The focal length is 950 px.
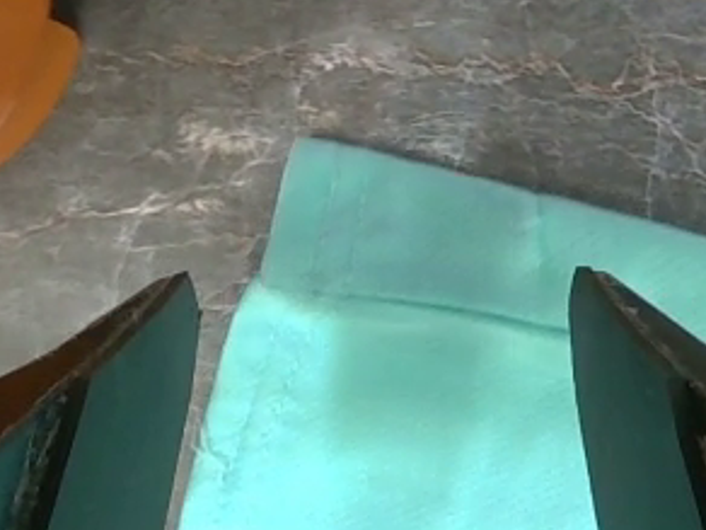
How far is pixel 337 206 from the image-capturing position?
7.51 inches

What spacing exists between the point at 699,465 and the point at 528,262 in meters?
0.095

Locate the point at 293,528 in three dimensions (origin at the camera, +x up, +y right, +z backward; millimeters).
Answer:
(-55, -12, -204)

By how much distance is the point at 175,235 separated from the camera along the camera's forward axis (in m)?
0.203

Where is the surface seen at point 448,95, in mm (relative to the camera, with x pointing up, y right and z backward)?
(33, 19, -181)

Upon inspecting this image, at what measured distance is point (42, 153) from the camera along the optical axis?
0.210m

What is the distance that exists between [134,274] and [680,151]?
115mm

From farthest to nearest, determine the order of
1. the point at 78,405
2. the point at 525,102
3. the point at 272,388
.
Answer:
1. the point at 272,388
2. the point at 525,102
3. the point at 78,405

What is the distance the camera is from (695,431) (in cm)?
9.0

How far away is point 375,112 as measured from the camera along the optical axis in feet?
0.609

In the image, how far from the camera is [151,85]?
0.655 ft

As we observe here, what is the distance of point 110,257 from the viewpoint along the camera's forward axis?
0.208m

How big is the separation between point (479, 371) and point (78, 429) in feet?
0.339

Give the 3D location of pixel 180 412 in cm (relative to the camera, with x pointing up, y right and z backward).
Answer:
(-2.1, -2.5, -14.2)

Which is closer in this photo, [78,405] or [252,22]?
[78,405]

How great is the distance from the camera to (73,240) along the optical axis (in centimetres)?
21.1

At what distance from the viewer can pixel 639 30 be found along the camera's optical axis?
168 mm

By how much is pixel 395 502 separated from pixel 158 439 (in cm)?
8.0

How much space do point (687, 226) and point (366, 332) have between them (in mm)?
66

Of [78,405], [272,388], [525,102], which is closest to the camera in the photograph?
[78,405]

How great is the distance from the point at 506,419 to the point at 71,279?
0.325 feet

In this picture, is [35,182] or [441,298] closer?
[441,298]

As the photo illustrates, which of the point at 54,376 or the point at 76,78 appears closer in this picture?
the point at 54,376
